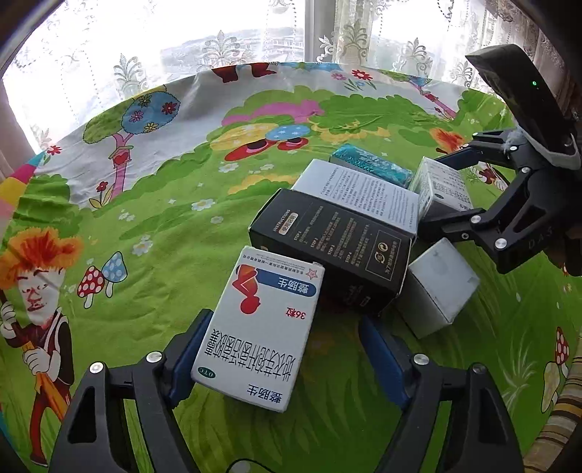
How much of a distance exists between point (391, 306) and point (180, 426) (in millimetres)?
149

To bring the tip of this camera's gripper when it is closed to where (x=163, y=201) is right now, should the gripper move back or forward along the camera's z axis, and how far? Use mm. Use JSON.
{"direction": "forward", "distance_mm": 54}

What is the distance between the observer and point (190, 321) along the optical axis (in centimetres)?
12.5

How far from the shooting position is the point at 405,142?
239mm

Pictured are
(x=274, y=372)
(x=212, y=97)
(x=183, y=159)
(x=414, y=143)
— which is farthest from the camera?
(x=212, y=97)

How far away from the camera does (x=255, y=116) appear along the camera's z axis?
27.1cm

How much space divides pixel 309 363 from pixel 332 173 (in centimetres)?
12.0

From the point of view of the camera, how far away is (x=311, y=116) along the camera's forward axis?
26.8 cm

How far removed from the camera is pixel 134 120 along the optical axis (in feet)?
0.793

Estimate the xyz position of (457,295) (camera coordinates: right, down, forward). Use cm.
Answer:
(9.3, 2.4, 9.5)

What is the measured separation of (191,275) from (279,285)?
0.077 meters

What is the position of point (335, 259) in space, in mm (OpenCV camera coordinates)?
(23, 4, 103)

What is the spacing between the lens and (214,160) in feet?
0.711

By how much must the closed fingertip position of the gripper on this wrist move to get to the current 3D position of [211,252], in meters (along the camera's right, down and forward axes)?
(-0.053, -0.034, 0.021)

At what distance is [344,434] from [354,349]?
2.02 inches

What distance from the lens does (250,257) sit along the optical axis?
0.339 ft

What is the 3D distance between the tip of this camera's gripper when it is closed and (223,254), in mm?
58

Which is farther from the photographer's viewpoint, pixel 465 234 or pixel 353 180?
pixel 353 180

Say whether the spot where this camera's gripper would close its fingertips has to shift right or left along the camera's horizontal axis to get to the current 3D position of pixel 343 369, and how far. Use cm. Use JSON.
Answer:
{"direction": "right", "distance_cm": 3.2}

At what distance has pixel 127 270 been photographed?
0.475 feet

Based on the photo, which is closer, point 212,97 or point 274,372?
point 274,372

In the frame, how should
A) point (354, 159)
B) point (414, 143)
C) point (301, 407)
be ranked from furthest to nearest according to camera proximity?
point (414, 143), point (354, 159), point (301, 407)

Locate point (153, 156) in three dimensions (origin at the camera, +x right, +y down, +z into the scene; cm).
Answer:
(-17.0, -12.1, 23.1)

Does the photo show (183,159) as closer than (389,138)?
Yes

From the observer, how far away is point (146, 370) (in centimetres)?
5.8

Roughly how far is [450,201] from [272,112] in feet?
0.846
